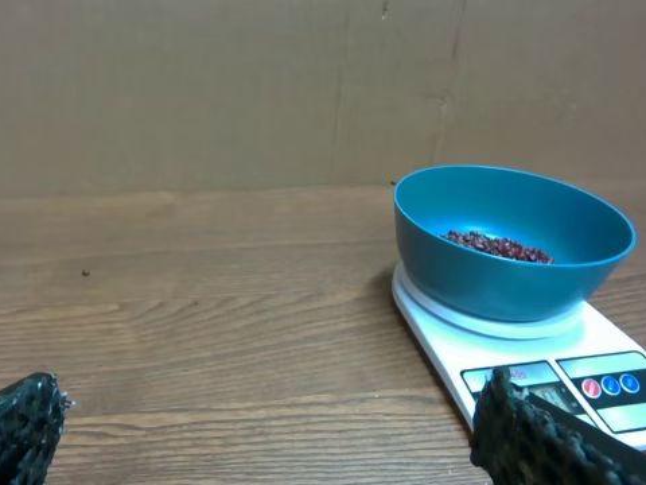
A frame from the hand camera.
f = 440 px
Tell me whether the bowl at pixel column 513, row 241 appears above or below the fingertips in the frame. above
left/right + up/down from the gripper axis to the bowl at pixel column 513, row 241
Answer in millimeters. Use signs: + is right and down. [216, 101]
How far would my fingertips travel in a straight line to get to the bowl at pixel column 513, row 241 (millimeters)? 372
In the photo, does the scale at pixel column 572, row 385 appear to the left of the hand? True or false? false
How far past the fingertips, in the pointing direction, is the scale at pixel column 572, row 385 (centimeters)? 14.7
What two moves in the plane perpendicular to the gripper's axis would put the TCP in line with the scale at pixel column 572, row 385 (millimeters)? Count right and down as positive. [197, 139]
